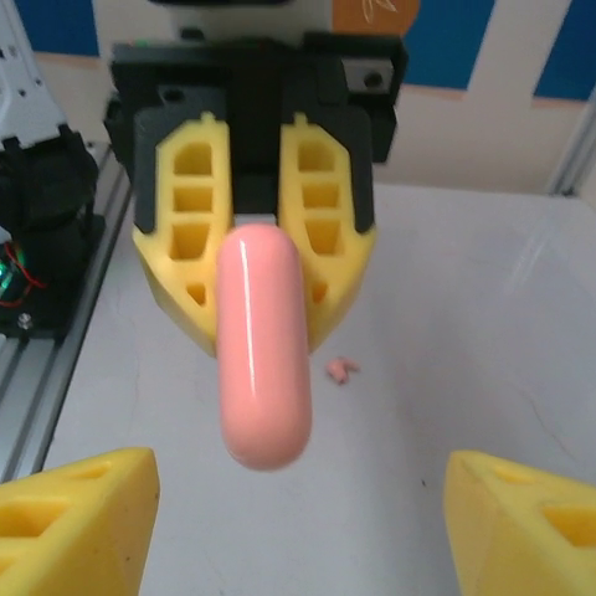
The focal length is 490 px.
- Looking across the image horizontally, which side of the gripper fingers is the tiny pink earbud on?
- Right.
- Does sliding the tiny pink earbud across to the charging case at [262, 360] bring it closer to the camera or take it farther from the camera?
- Closer.
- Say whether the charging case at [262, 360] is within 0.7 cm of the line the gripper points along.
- Nope.
